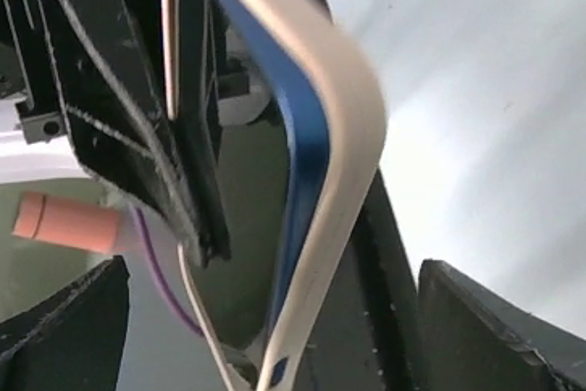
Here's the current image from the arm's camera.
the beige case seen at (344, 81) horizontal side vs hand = Right.
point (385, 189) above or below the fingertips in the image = Above.
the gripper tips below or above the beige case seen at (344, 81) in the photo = Below.
